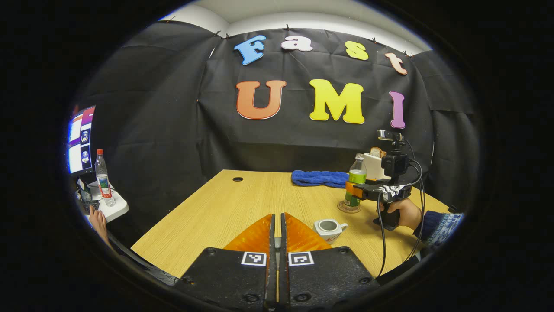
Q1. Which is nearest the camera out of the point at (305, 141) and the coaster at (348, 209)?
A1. Should be the coaster at (348, 209).

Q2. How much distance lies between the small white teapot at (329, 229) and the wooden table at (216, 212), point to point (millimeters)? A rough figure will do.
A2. Close to 322 mm.

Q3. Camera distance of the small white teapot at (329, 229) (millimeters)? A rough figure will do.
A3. Looks like 262 mm.

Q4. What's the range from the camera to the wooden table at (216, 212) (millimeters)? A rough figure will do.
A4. 368 mm or so.

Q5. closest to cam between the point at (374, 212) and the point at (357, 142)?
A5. The point at (374, 212).

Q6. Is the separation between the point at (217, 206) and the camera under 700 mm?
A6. Yes.

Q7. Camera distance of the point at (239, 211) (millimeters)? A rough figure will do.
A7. It's roughly 394 mm from the lens.

